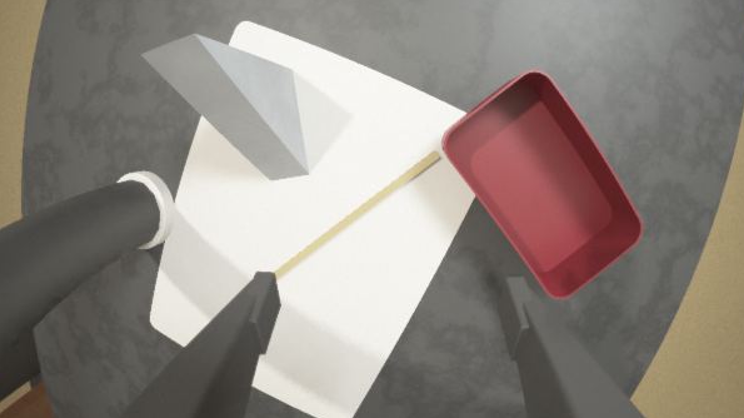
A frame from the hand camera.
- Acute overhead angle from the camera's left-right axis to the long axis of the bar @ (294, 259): 38°
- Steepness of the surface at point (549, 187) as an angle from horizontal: 0°
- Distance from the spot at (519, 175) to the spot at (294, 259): 23.9 centimetres
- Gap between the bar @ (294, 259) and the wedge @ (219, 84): 5.4 centimetres
